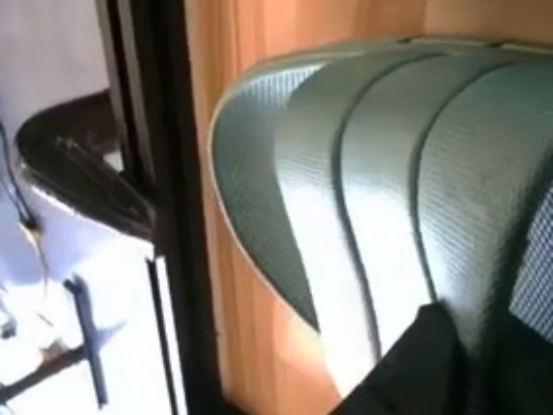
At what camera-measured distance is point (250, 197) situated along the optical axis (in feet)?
0.61

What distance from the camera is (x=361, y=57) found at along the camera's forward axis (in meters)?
0.14

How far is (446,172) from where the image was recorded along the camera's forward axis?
9.9 centimetres

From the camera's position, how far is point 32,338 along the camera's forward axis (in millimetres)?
3404

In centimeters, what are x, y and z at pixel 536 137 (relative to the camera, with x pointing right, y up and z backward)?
(3.8, 1.1, -8.9)

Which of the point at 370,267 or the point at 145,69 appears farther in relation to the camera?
the point at 145,69

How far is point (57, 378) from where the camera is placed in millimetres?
3263

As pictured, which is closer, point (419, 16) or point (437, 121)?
point (437, 121)

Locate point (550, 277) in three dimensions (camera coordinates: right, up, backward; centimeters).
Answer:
(5.6, -1.4, -12.2)

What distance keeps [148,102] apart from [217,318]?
9.7cm

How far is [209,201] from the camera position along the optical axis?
0.833 ft

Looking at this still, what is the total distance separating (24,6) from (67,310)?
4.256 ft

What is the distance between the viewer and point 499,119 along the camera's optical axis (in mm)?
96

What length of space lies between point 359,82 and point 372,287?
0.04 m

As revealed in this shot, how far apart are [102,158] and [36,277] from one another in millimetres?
3016

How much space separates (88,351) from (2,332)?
705 millimetres

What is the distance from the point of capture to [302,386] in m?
0.25

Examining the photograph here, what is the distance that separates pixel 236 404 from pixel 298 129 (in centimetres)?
19.7

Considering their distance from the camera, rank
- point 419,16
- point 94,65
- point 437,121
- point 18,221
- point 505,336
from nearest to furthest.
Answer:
point 505,336, point 437,121, point 419,16, point 94,65, point 18,221

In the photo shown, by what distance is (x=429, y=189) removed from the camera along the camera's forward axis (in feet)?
0.33

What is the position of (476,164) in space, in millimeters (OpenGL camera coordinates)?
(31, 7, -95)

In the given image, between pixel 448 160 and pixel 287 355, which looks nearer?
pixel 448 160

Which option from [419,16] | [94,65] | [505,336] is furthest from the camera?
[94,65]
